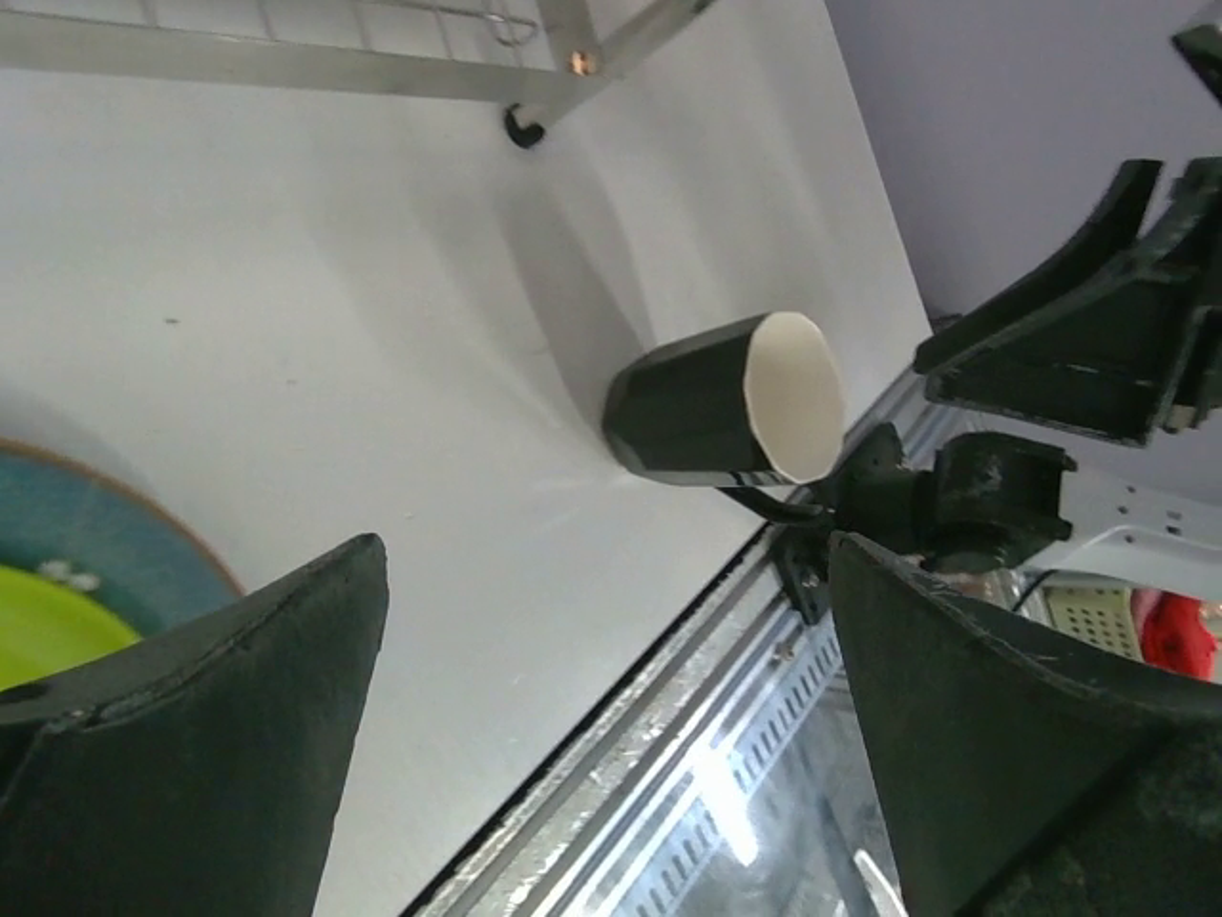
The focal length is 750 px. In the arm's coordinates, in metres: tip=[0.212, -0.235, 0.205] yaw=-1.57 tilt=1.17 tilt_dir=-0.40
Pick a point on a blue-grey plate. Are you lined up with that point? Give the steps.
Blue-grey plate: pixel (83, 530)
Going straight down, the gripper lands at: (274, 561)
Gap right in the picture ≈ -0.067 m
Gap up in the picture ≈ 0.010 m
Picture right, in the arm's axes = (cos(yaw), sin(yaw)) = (cos(-1.57), sin(-1.57)) = (0.001, -1.000)
Picture up, in the arm's axes = (-sin(yaw), cos(yaw)) = (1.000, 0.001)
Move = gap right × picture right + gap up × picture up = -0.067 × (0.001, -1.000) + 0.010 × (1.000, 0.001) = (0.010, 0.067) m
Goal = tip + move = (0.212, -0.235) + (0.010, 0.067) = (0.222, -0.168) m
Length of the move = √(0.010² + 0.067²) = 0.068 m
Lined up (within 0.02 m)? 0.068 ≥ 0.02, so no
